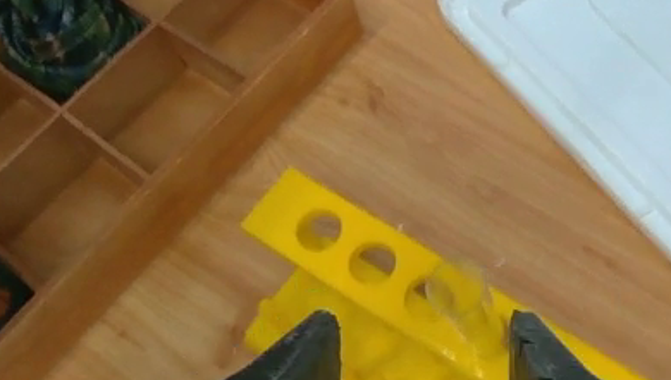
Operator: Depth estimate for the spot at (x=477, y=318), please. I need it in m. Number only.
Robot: 0.315
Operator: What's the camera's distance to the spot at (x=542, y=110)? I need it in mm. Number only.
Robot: 452
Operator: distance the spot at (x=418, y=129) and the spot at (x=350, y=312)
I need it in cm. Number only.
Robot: 13.3
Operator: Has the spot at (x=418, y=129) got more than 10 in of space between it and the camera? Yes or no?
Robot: yes
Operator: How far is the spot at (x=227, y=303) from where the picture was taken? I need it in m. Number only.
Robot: 0.447
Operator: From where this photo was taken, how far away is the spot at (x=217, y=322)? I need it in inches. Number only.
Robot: 17.4
